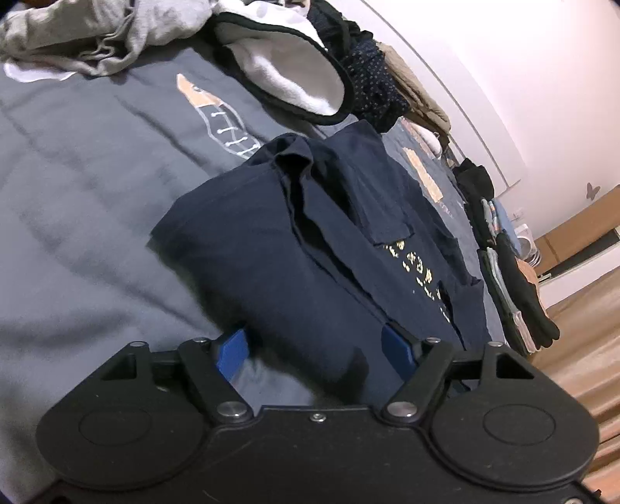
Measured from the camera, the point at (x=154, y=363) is 8.0 centimeters away.
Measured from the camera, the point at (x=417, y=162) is 84.9 centimeters away.
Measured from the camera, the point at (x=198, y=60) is 22.0 centimeters away.
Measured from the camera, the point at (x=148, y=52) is 17.3 centimeters away.
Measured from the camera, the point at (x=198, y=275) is 12.9 centimeters away.
